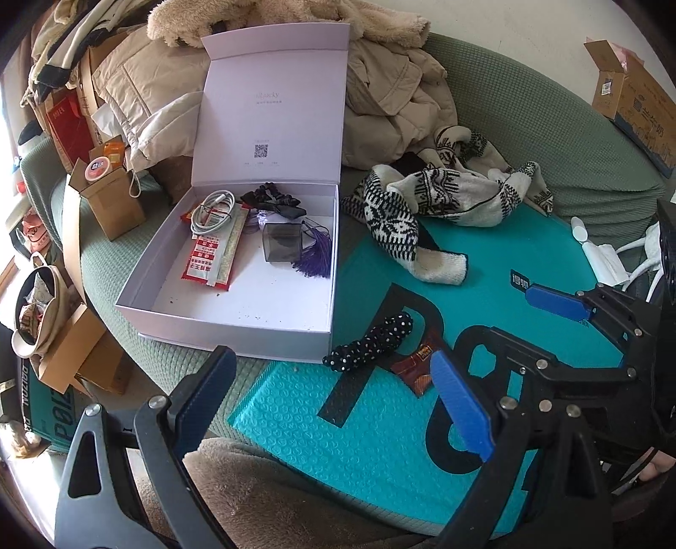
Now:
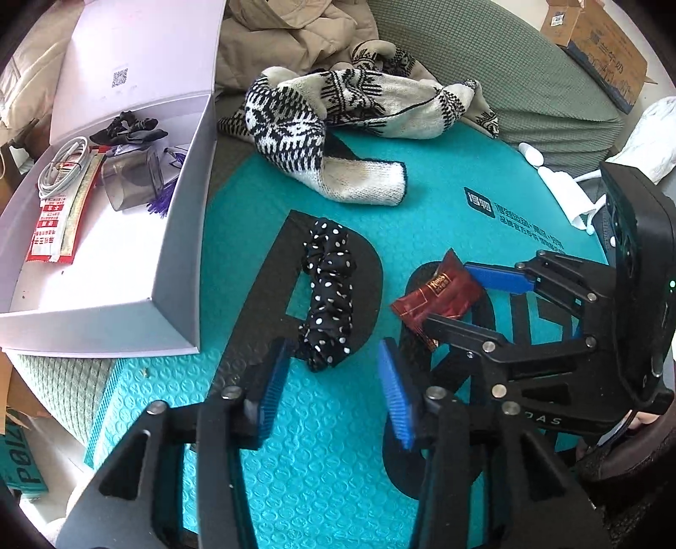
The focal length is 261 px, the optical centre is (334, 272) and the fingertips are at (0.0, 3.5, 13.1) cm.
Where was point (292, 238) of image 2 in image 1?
[393, 301]
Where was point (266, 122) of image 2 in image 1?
[380, 218]
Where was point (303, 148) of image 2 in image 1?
[405, 244]
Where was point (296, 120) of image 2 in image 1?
[399, 219]
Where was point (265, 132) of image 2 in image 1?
[378, 225]
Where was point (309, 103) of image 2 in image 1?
[408, 204]
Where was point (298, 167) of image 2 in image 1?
[400, 256]
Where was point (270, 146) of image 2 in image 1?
[382, 237]
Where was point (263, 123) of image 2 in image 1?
[378, 218]
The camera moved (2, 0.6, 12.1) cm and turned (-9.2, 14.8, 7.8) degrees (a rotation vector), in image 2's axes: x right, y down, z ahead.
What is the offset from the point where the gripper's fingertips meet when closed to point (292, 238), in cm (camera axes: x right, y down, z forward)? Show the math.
In image 1: (393, 301)
Lens distortion: too large to triangulate
Depth: about 18.2 cm
Right of the camera = (x - centre x) * depth / focal length = (292 - 334) * 18.2 / 261 = -2.9 cm
Down from the camera = (y - centre y) * depth / focal length = (238 - 272) * 18.2 / 261 = -2.4 cm
From the fingertips = (right, down, depth) - fingertips = (-2.9, -2.4, 18.2) - (0.0, 3.5, 13.1) = (-2.9, -5.9, 5.1) cm
Would closing now pinch that exact spot? no
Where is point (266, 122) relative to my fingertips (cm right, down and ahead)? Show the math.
In image 1: (380, 218)
Lens distortion: too large to triangulate
Depth: about 19.0 cm
Right of the camera: about -5.8 cm
Down from the camera: about -12.7 cm
From the fingertips = (right, down, depth) - fingertips = (-5.8, -12.7, 19.0) - (0.0, 3.5, 13.1) = (-5.8, -16.2, 5.9) cm
Would closing now pinch that exact spot? no
